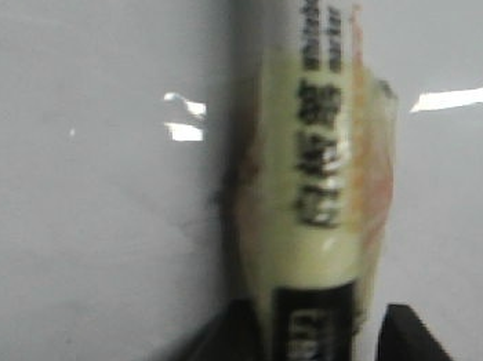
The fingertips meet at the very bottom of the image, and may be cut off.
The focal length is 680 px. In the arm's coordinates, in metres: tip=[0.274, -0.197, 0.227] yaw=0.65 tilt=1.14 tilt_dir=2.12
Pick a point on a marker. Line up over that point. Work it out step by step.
Marker: at (305, 256)
Spot straight below the gripper: (317, 353)
Gap right in the picture: about -0.009 m
Gap up in the picture: about 0.001 m
Picture right, in the arm's axes = (cos(yaw), sin(yaw)) = (cos(0.65), sin(0.65)) = (0.796, 0.605)
Picture up, in the arm's axes = (-sin(yaw), cos(yaw)) = (-0.605, 0.796)
Move = gap right * picture right + gap up * picture up = -0.009 * (0.796, 0.605) + 0.001 * (-0.605, 0.796) = (-0.008, -0.005) m
Goal = tip + move = (0.274, -0.197) + (-0.008, -0.005) = (0.266, -0.202) m
Distance to move = sqrt((-0.008)^2 + (-0.005)^2) = 0.009 m
Lined up before moving (within 0.02 m)? 0.009 < 0.02, so yes
